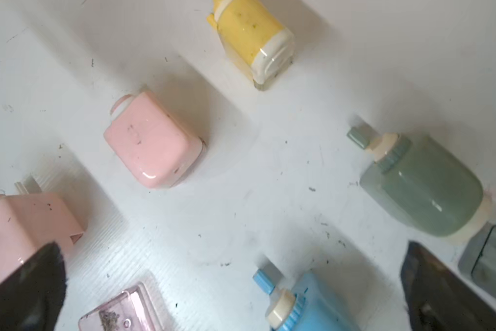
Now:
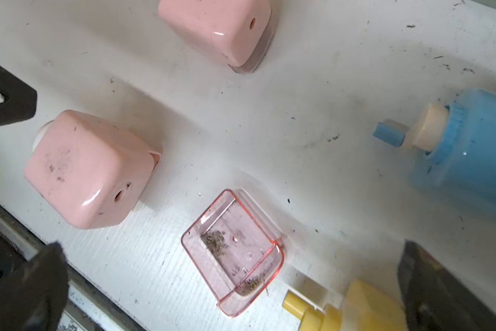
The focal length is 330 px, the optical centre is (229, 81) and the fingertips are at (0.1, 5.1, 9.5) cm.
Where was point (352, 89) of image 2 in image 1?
[252, 227]
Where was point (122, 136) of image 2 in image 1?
[52, 216]
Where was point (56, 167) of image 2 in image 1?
out of view
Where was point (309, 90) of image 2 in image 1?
[219, 216]
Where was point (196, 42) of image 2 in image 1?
[129, 169]
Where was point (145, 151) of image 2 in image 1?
[67, 235]
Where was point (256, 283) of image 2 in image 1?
out of view
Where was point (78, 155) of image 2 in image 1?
[5, 245]
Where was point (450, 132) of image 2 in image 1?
[288, 324]
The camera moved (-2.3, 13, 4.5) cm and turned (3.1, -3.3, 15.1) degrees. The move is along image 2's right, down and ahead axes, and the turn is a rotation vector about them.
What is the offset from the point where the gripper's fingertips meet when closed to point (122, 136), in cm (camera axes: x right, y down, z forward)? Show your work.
Same point in image 1: (52, 216)
Lens distortion: small
With the camera's turn undone = (52, 216) rotated by (-3.1, 3.3, -15.1) degrees = (114, 273)
Parallax in y = 273 - 136 = 137 px
Pixels from centre = 273 - 81 = 192 px
Depth = (focal length * move down - pixels from centre * move ahead) / parallax = (330 * 13 - 192 * 4.5) / 137 = (4290 - 864) / 137 = 3426 / 137 = 25.0 cm
Right of the camera ~ -8.1 cm
Down from the camera ~ 3.8 cm
Offset = (right, down, depth) - fingertips = (-8.1, 3.8, 25.0) - (0.1, 5.1, 9.5) = (-8.2, -1.3, 15.5) cm
Between the fingers? no
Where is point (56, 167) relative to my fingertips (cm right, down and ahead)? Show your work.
Same point in image 1: out of view, so can't triangulate
Depth by eye ~ 21.9 cm
Right of the camera ~ -11.5 cm
Down from the camera ~ 5.3 cm
Offset = (right, down, depth) - fingertips = (-11.5, 5.3, 21.9) - (0.1, 5.1, 9.5) = (-11.6, 0.2, 12.4) cm
Between the fingers? no
